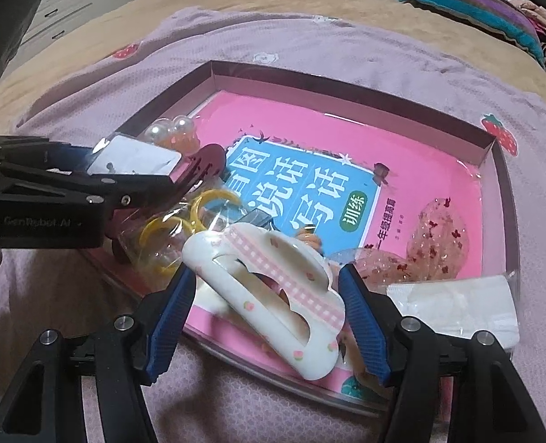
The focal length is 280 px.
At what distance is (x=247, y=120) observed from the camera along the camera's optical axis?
9.72 inches

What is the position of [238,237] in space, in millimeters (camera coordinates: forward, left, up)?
(108, 13, -6)

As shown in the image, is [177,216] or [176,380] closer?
[176,380]

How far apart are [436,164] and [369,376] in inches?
7.19

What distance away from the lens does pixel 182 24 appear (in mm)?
418

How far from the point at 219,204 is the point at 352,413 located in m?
0.149

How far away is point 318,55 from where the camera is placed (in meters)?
0.316

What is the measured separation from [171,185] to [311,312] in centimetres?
10.5

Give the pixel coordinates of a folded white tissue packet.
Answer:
(454, 304)

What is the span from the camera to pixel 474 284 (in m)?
0.105

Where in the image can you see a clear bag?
(175, 228)

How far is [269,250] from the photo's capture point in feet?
0.344

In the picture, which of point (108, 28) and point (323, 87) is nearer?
point (323, 87)

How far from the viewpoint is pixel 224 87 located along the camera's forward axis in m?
0.275

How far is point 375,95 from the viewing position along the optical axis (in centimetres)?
21.6

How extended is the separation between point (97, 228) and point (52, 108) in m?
0.335

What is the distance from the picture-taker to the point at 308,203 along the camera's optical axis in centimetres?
18.7

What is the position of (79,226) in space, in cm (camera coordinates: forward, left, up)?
(8.5, 7.2, -0.3)

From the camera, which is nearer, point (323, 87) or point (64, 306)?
point (64, 306)
